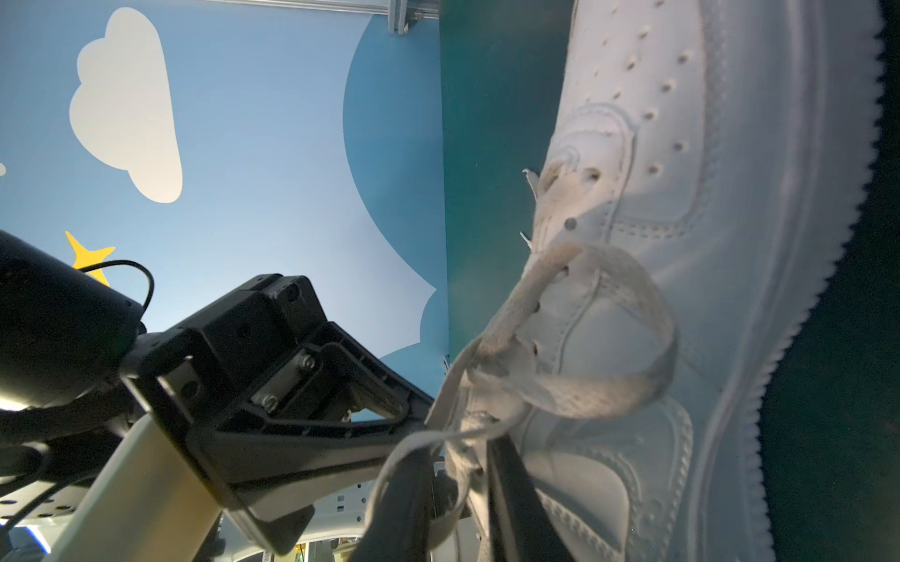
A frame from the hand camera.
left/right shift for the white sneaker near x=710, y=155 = Right: 0.06 m
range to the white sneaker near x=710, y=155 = 0.07 m
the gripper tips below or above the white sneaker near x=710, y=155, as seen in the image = Below
